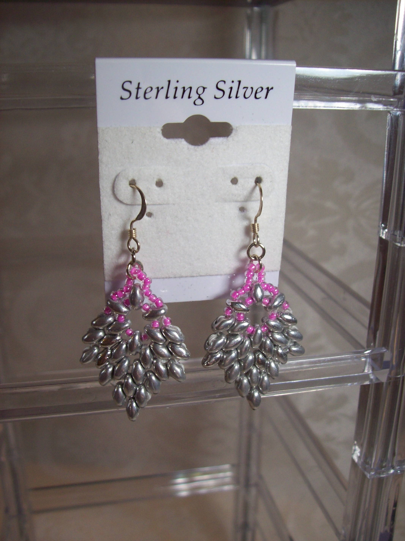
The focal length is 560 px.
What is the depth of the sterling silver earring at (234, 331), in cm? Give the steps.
Opposite edges: (261, 179), (203, 366)
Actual span ≈ 4.2 cm
Span in pixels = √((261 − 203)² + (366 − 179)²) = 196 px
Depth = focal length × actual span / span in pixels = 560 × 4.2 / 196 = 12.0 cm
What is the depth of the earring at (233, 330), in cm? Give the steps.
Opposite edges: (261, 177), (203, 367)
Actual span ≈ 4.3 cm
Span in pixels = √((261 − 203)² + (367 − 177)²) = 199 px
Depth = focal length × actual span / span in pixels = 560 × 4.3 / 199 = 12.1 cm
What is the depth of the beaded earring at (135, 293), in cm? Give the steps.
Opposite edges: (128, 184), (184, 379)
Actual span ≈ 4.2 cm
Span in pixels = √((184 − 128)² + (379 − 184)²) = 203 px
Depth = focal length × actual span / span in pixels = 560 × 4.2 / 203 = 11.6 cm
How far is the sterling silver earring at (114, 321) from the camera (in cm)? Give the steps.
Opposite edges: (129, 184), (185, 379)
Actual span ≈ 4.2 cm
Span in pixels = √((185 − 129)² + (379 − 184)²) = 203 px
Depth = focal length × actual span / span in pixels = 560 × 4.2 / 203 = 11.6 cm
